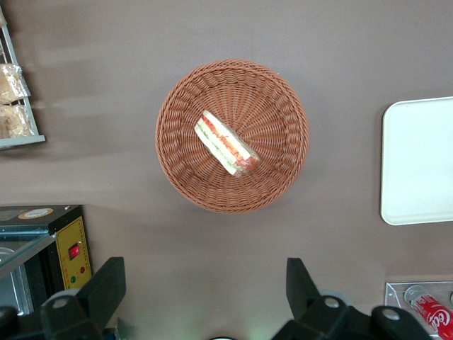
- required lateral move for the round reddish-brown wicker basket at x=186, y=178: left
- the pale triangular sandwich ahead of fingertips along the gripper's pointing direction: 33 centimetres
- wrist frame vert delta from the gripper axis to the pale triangular sandwich: up: 5 centimetres
- tool tip to the round reddish-brown wicker basket along axis: 41 centimetres
- TCP lateral offset to the pale triangular sandwich: right: 1 centimetre
